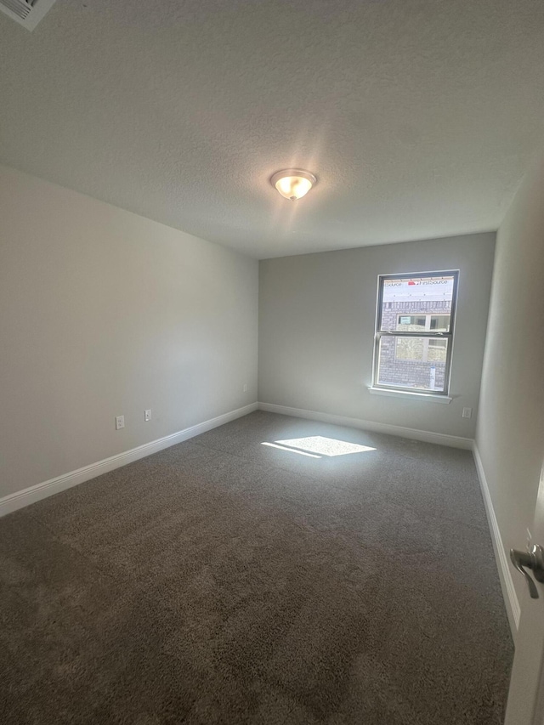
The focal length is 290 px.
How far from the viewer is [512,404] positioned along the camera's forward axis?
5.86 ft

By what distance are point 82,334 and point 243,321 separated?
2.32 meters

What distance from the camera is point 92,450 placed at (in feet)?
8.77

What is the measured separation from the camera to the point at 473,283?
3.23 meters

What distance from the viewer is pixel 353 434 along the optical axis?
3.86 m

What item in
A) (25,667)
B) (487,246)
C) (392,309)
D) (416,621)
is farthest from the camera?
(392,309)

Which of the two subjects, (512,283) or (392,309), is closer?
(512,283)

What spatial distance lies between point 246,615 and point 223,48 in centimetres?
247

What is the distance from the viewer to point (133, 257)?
2.88 meters

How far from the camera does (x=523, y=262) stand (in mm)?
1851

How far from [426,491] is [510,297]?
5.55ft

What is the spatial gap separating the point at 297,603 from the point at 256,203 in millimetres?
2815

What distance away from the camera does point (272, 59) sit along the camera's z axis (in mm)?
1169

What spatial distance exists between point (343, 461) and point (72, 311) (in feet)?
9.52

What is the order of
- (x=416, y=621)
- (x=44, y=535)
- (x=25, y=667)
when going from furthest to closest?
1. (x=44, y=535)
2. (x=416, y=621)
3. (x=25, y=667)

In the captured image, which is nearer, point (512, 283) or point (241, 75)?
point (241, 75)

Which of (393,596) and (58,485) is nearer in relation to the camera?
(393,596)

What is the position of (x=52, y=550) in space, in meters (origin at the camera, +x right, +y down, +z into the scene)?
(-1.36, 1.17, 1.82)

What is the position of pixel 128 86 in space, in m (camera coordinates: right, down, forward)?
(-0.64, -1.24, 1.32)

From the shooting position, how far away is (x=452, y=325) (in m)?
3.41

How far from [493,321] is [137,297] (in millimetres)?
3446

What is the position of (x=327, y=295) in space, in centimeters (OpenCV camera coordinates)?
(78, -95, 414)

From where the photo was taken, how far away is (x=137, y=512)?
221cm
